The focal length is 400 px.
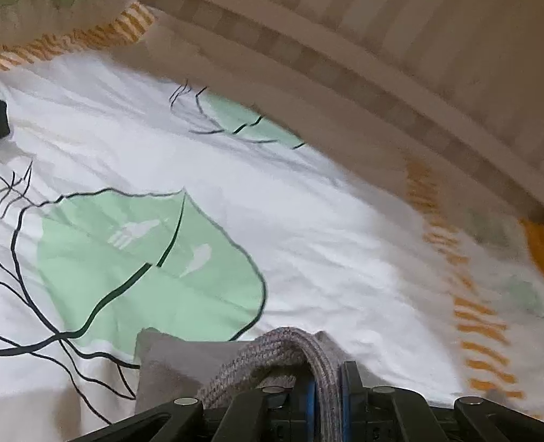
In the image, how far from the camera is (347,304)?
408 mm

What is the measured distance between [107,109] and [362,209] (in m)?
0.40

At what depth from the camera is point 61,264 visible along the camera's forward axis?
27.9 centimetres

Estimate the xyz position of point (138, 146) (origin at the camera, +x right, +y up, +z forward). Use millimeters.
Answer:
(-164, 94, 466)

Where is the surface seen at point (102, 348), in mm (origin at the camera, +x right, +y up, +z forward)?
(-114, -78, 236)

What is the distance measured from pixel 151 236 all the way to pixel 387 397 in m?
0.32

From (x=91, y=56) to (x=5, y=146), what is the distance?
1.257 feet

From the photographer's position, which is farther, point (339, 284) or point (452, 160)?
point (452, 160)

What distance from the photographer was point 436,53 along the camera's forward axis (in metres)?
0.93

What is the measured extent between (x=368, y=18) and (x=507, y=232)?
2.186 feet

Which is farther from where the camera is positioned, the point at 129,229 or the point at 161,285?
the point at 129,229

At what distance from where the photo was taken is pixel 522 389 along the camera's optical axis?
0.40 meters

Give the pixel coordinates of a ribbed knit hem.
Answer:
[281,351]

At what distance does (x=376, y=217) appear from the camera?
0.59 meters

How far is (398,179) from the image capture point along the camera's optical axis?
843 mm

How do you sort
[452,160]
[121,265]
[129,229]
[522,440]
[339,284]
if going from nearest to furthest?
1. [522,440]
2. [121,265]
3. [129,229]
4. [339,284]
5. [452,160]

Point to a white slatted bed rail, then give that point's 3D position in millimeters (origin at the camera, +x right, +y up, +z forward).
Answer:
(389, 18), at (280, 539, 915)

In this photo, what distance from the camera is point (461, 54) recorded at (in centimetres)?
92.0

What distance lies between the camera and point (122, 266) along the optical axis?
0.30 meters
